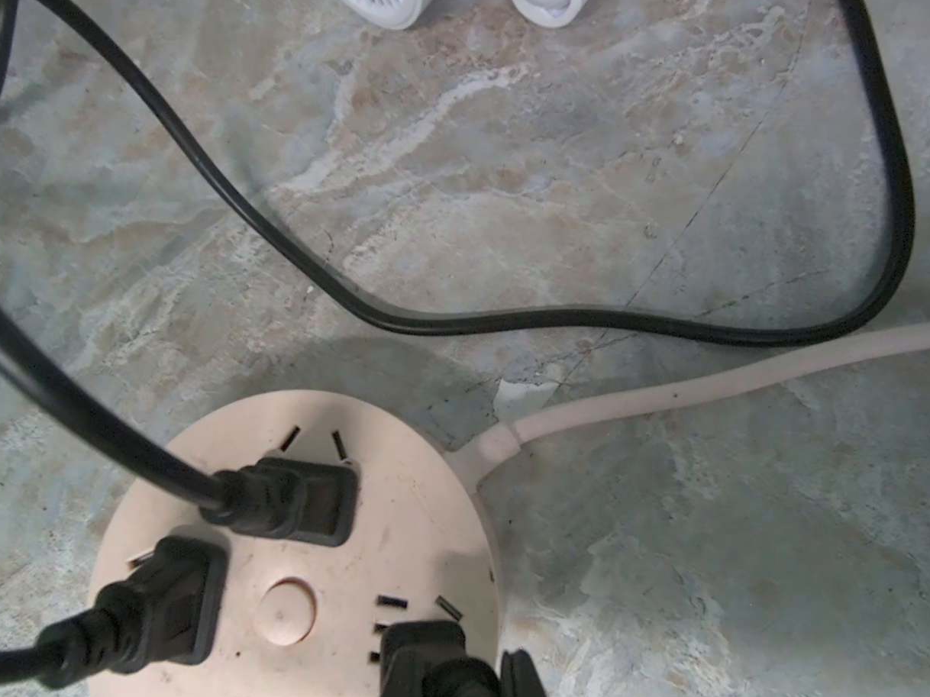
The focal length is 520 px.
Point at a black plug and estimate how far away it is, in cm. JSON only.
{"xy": [151, 614], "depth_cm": 11.2}
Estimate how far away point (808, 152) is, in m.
0.171
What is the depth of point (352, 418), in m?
0.139
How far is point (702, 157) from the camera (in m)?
0.174
